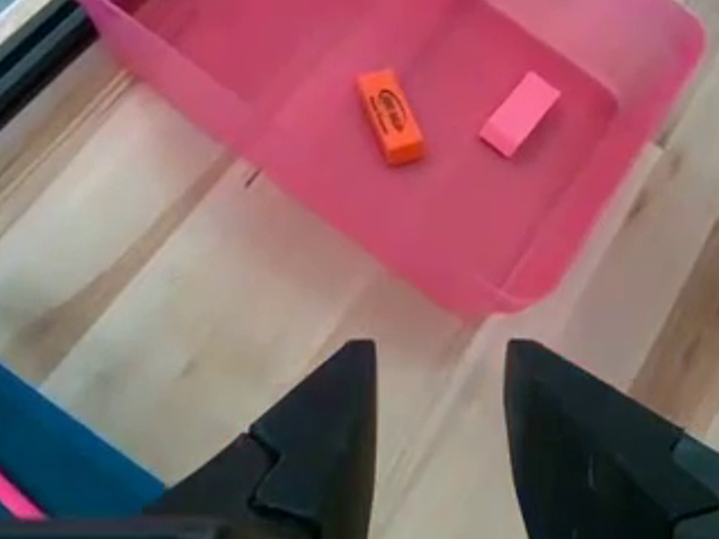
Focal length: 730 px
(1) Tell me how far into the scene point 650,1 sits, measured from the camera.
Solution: The distance between the lens and point 650,1 is 35.9 cm.
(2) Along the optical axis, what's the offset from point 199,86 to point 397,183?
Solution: Point 397,183 is farther from the camera than point 199,86 by 4.9 cm.
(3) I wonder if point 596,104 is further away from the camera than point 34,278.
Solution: Yep.
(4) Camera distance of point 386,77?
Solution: From the viewpoint of this photo, point 386,77 is 37.7 cm away.
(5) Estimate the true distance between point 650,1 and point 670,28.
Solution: The vector from point 650,1 to point 670,28 has a length of 1.7 cm.
